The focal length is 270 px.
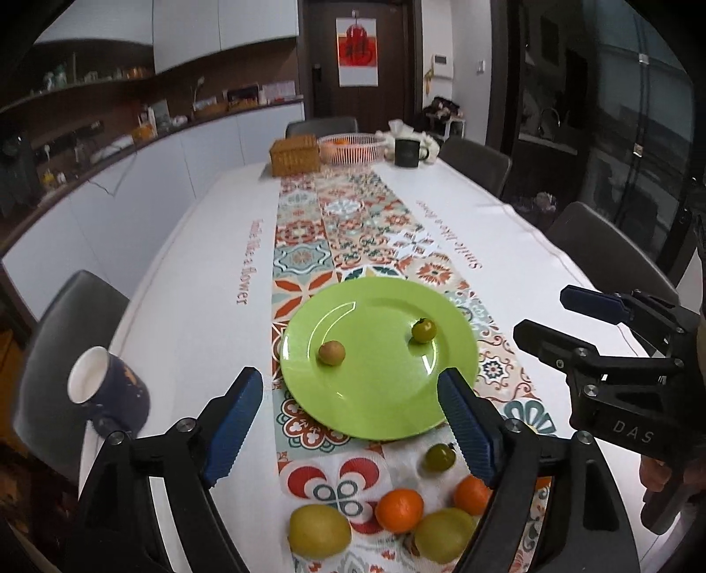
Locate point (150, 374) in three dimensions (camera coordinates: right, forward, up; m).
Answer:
(-0.266, 0.281, -0.101)

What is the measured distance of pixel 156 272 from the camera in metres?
0.453

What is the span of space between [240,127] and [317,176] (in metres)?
1.209

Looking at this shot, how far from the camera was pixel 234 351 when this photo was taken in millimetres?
311

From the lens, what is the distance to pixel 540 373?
10.40 inches

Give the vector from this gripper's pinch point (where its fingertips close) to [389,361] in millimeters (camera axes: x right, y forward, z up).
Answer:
(44, 160, -33)

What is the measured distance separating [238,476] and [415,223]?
1.693ft

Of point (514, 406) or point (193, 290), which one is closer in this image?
point (514, 406)

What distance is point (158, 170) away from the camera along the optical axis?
1.109 meters

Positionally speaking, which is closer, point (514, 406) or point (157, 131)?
point (514, 406)

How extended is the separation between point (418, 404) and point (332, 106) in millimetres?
2342

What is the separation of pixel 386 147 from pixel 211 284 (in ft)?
2.578

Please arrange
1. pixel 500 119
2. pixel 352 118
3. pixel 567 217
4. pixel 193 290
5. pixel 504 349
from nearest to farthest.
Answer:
pixel 504 349
pixel 193 290
pixel 567 217
pixel 352 118
pixel 500 119

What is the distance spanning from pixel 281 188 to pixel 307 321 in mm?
540

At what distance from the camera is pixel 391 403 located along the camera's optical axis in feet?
0.826

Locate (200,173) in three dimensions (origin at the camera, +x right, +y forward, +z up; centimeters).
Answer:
(-105.6, 156.3, 89.9)

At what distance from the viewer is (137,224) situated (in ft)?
3.151

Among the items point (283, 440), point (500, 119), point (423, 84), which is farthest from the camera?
point (423, 84)

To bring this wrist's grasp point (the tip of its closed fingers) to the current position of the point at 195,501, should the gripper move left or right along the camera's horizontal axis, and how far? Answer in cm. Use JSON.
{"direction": "left", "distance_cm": 3.7}

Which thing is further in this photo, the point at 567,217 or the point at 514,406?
the point at 567,217

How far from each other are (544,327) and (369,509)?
0.648ft

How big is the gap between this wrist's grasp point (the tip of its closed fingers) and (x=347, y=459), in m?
0.141

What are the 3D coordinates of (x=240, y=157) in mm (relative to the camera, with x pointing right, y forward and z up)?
(-758, 1582, 983)

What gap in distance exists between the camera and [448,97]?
171.6 cm

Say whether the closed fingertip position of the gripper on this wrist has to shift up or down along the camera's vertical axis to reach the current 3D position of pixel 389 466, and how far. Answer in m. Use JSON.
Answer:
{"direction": "down", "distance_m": 0.116}

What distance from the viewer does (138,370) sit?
284 millimetres

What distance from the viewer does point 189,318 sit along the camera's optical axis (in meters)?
0.355
